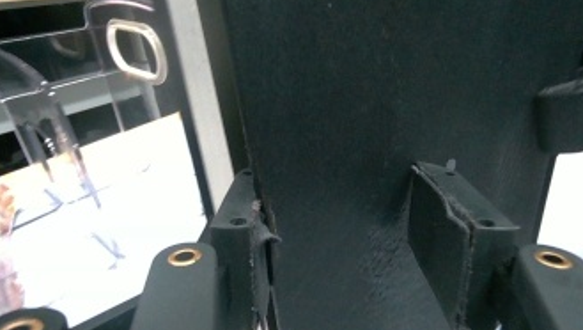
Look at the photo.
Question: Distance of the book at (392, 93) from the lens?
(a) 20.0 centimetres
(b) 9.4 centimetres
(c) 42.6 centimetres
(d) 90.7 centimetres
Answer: b

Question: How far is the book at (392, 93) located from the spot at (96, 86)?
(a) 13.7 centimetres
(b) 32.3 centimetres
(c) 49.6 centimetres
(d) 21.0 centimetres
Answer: b

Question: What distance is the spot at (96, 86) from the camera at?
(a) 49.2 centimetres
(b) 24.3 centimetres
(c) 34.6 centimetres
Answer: c

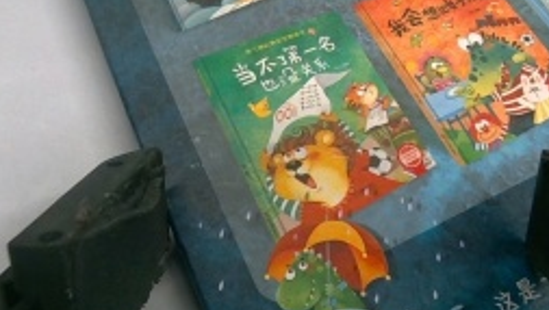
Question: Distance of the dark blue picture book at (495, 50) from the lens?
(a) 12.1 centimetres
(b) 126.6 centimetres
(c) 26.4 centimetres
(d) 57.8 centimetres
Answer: a

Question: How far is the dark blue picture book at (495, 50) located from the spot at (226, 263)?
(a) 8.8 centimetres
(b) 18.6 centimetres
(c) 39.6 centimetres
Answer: a

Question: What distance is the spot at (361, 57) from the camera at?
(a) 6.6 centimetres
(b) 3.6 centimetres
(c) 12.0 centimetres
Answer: c

